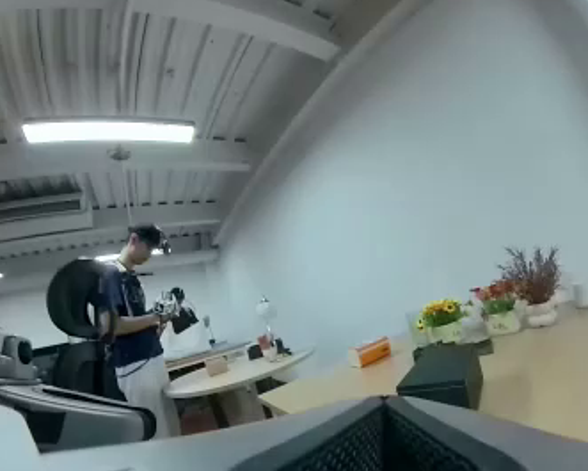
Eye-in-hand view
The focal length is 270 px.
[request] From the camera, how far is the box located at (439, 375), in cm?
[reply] 38.7 centimeters
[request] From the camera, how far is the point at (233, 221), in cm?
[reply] 396.6 centimeters
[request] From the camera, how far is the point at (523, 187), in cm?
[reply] 88.1 centimeters
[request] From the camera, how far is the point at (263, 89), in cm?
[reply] 251.3 centimeters
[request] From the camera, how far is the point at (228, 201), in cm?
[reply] 395.7 centimeters
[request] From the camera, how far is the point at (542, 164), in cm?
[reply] 79.7 centimeters
